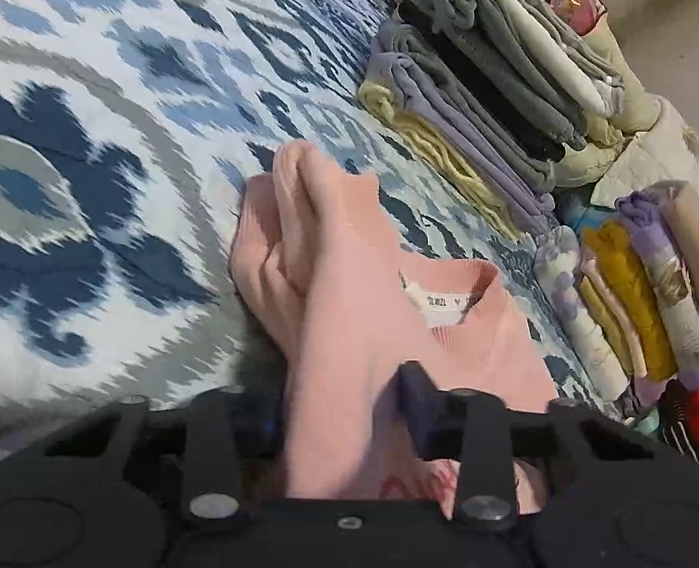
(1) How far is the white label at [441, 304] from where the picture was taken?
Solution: 23.0 centimeters
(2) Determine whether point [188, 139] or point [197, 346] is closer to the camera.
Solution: point [197, 346]
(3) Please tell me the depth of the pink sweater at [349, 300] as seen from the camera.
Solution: 14.4 centimeters
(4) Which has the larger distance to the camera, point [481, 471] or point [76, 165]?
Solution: point [76, 165]
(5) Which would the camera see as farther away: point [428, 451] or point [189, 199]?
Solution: point [189, 199]
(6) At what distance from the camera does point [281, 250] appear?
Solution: 16.0 centimeters
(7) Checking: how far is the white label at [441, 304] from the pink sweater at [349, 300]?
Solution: 9.8 centimeters
